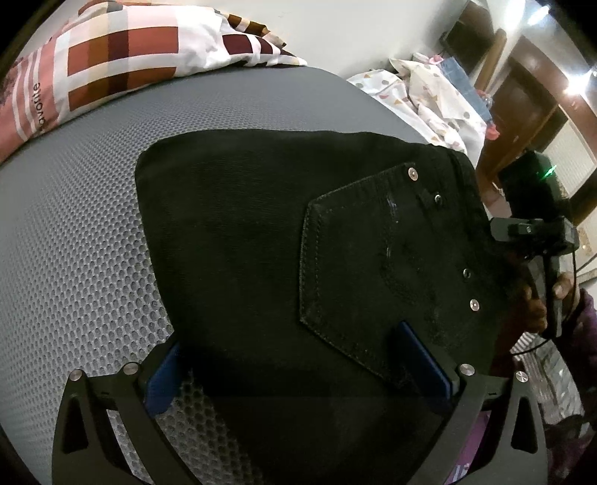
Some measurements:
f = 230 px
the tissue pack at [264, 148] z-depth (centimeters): Not found
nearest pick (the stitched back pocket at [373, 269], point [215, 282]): point [215, 282]
